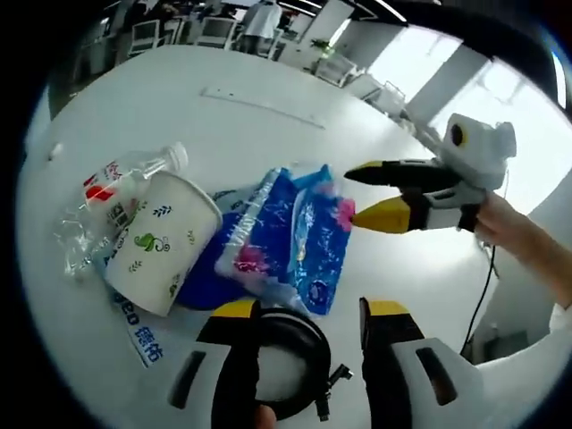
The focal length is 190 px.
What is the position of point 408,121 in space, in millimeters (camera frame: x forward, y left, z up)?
(1763, -1228, 1165)

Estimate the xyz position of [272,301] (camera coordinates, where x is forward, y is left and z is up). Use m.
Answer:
(0.134, 0.025, -0.062)

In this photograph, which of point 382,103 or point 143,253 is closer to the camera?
point 143,253

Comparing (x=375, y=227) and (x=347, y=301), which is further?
(x=347, y=301)

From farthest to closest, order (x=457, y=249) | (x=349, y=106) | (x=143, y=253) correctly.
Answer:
(x=349, y=106)
(x=457, y=249)
(x=143, y=253)

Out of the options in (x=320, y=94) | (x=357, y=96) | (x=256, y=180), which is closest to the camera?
(x=256, y=180)

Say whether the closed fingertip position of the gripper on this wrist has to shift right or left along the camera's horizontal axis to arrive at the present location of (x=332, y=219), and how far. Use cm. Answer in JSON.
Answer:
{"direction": "right", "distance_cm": 3.2}

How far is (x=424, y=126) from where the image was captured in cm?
197.8

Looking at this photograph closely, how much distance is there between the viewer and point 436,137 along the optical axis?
1.843 metres

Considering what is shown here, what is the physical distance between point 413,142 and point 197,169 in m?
1.209

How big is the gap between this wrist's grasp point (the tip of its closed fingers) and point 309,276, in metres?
0.035

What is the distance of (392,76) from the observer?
256.1 centimetres

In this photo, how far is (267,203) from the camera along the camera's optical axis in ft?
0.589

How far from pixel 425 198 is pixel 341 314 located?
0.145m

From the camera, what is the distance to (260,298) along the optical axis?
15.0 centimetres

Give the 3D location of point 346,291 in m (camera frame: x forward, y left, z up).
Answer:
(0.205, -0.049, -0.083)

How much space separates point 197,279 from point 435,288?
1.309 ft

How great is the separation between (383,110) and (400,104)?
1.033 ft

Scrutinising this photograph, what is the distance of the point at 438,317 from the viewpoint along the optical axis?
0.260 m

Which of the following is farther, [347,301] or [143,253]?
[347,301]

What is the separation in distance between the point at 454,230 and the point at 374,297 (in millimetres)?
578

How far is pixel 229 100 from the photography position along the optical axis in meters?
0.307

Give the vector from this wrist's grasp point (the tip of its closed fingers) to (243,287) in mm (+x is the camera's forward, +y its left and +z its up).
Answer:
(23, 49, -6)

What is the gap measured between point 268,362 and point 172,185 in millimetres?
157

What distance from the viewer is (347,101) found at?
70.0 cm

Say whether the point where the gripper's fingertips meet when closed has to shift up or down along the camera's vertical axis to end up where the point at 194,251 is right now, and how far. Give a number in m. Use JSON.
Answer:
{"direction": "up", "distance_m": 0.030}

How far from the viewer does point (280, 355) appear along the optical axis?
5.37 inches
